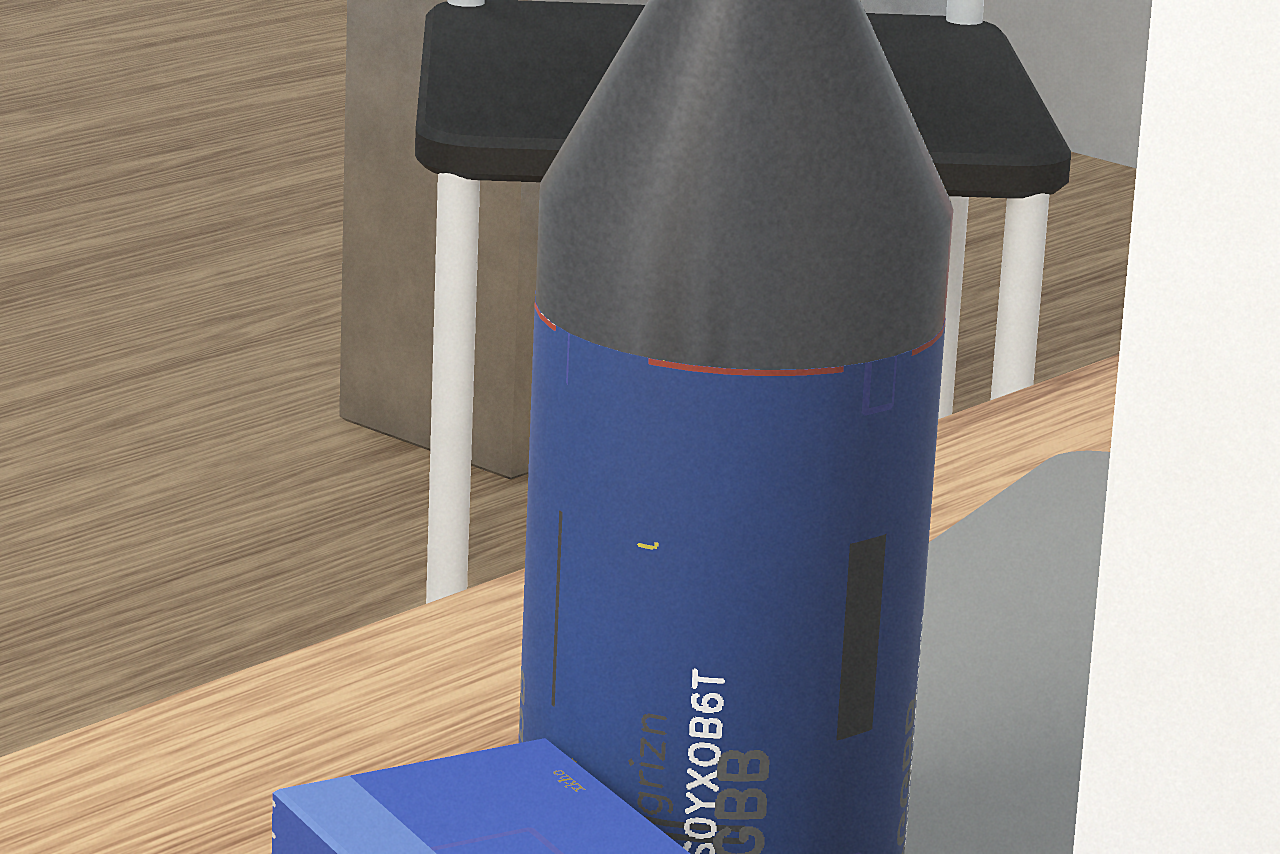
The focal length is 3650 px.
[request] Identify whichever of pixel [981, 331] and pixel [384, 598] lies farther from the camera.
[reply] Pixel [981, 331]
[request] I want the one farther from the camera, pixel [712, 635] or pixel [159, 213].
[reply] Pixel [159, 213]
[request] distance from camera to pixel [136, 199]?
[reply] ~3.88 m
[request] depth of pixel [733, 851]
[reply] ~0.54 m
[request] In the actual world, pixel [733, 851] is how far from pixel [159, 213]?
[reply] ~3.35 m
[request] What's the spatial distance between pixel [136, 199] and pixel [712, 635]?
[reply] ~3.41 m
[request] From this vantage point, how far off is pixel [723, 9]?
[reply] ~0.51 m
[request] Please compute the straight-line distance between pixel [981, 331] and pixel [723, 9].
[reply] ~3.08 m
